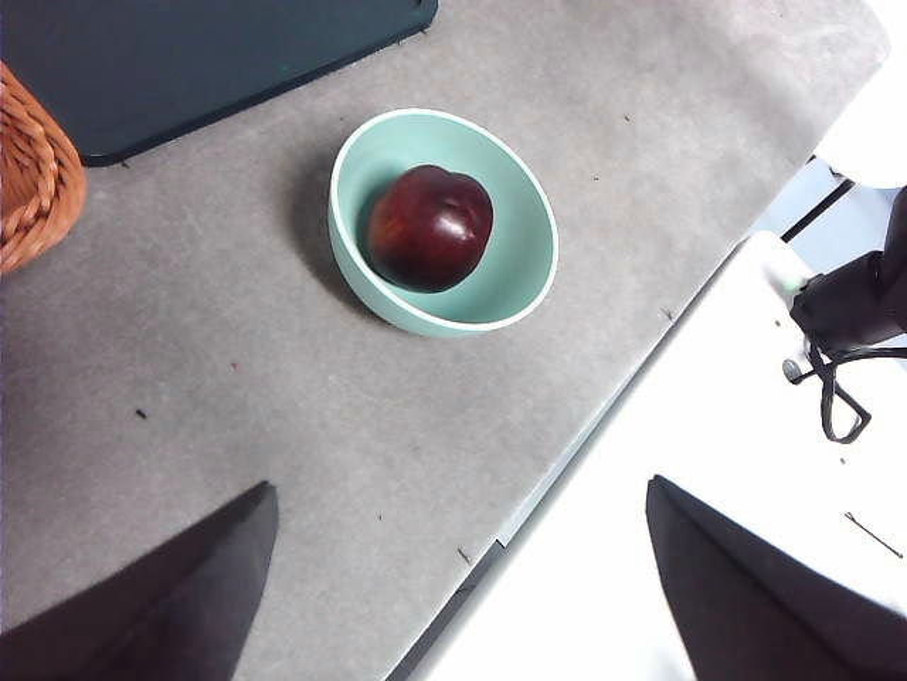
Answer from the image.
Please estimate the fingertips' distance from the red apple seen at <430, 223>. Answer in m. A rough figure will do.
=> The fingertips are 0.20 metres from the red apple seen at <430, 223>.
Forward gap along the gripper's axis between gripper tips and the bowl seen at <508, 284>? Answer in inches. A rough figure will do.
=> Looks like 9 inches.
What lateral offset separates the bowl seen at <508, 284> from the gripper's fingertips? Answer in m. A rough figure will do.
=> Should be 0.02 metres right.
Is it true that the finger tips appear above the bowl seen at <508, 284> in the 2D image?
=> No.
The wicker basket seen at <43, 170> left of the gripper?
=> Yes
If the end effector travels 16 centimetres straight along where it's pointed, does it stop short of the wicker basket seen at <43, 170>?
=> No
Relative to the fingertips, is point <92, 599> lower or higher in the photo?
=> In the photo, point <92, 599> appears lower than the fingertips.
